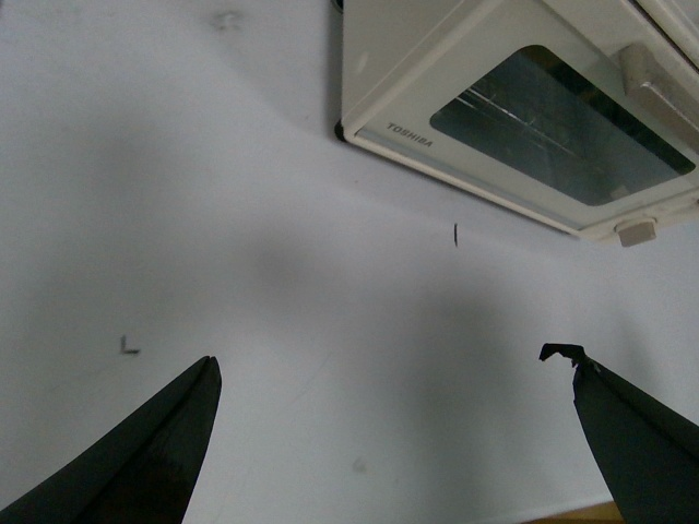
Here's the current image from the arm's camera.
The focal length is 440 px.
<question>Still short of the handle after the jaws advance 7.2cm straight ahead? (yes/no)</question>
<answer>yes</answer>
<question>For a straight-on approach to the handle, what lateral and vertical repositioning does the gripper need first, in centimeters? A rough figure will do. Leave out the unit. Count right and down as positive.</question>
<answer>14, -4</answer>
